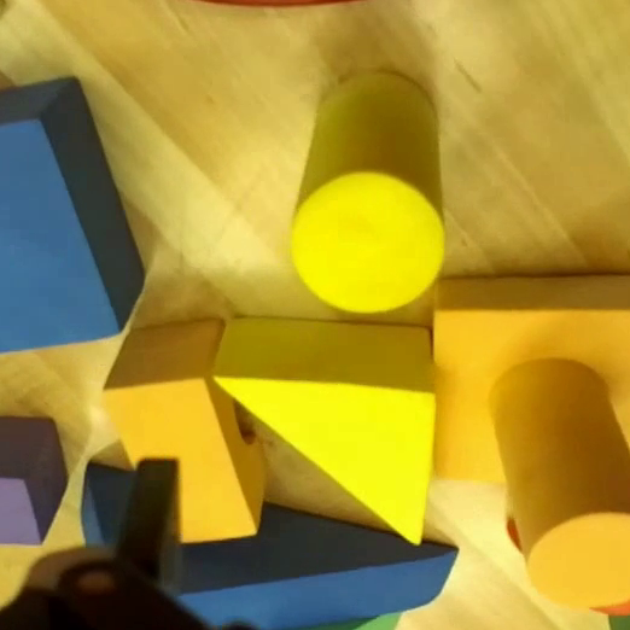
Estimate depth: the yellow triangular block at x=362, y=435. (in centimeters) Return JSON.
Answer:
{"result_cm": 30.0}
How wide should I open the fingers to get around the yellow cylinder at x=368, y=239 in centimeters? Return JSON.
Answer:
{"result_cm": 3.4}
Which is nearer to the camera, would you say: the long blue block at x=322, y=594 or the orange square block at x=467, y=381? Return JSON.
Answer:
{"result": "orange square block"}
